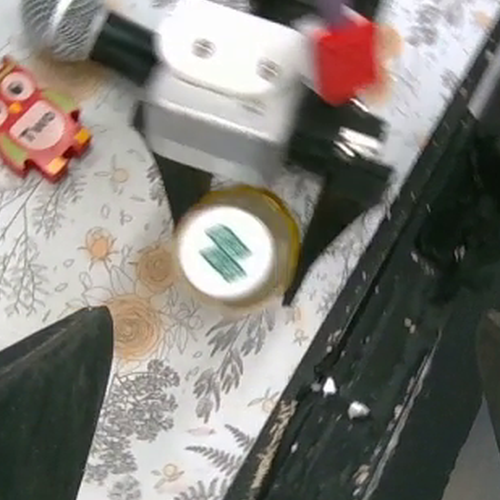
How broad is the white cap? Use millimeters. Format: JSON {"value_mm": 31}
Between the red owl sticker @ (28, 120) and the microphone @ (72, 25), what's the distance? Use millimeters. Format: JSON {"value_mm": 62}
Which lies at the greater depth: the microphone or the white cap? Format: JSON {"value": "microphone"}
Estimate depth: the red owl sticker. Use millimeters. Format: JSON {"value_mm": 376}
